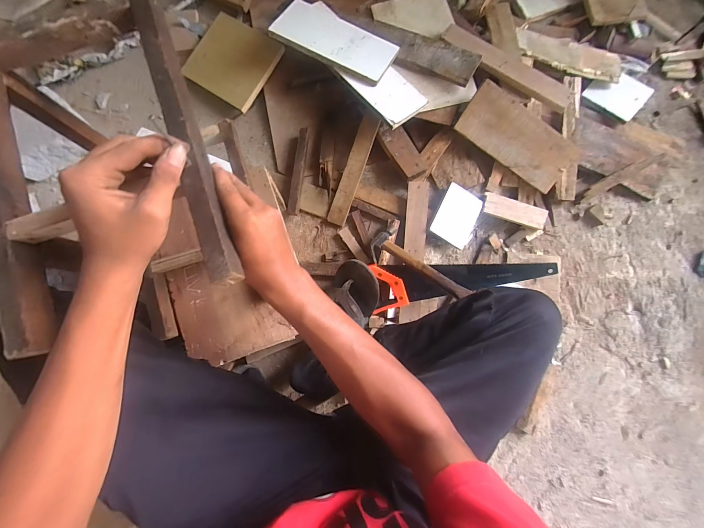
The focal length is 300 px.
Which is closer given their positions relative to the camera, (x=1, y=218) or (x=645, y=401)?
(x=1, y=218)

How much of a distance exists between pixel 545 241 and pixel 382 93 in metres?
0.56

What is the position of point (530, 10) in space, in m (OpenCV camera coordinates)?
(0.472, -0.671, 0.796)

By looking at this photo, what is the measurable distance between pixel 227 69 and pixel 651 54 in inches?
44.04

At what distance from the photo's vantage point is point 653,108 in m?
0.83

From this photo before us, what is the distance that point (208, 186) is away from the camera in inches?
11.53

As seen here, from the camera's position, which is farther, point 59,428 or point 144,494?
point 144,494

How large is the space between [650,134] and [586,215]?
279 millimetres

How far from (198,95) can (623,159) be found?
1116mm

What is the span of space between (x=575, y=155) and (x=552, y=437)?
688 millimetres

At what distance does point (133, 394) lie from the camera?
1.245ft

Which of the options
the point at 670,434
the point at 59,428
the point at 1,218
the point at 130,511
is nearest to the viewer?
the point at 59,428

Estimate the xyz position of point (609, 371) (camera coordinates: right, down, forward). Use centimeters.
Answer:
(64.3, 26.8, 75.2)

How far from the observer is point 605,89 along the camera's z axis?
2.537 ft

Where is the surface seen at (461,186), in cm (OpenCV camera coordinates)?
(27.7, -19.5, 76.2)

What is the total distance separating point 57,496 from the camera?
0.24 metres

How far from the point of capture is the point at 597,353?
2.492 feet

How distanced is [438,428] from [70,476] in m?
0.33

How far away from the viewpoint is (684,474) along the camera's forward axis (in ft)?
2.32

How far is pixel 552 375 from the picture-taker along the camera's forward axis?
2.441ft

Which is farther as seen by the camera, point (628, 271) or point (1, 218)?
point (628, 271)

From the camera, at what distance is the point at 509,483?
0.71 m

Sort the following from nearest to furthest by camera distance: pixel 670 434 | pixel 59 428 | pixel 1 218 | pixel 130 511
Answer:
pixel 59 428 → pixel 1 218 → pixel 130 511 → pixel 670 434
